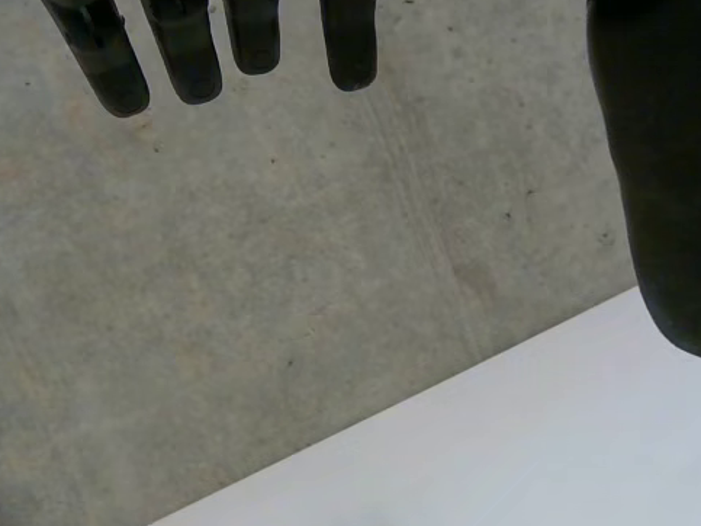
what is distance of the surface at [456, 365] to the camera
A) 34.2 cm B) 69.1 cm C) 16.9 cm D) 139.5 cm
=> B
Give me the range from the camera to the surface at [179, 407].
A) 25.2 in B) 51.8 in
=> A
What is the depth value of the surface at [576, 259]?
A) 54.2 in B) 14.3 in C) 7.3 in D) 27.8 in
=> D
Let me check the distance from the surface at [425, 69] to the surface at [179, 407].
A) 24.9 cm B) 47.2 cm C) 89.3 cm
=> B
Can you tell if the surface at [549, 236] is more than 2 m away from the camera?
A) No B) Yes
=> A
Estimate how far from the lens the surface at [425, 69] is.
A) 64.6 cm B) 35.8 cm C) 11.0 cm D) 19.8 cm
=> A
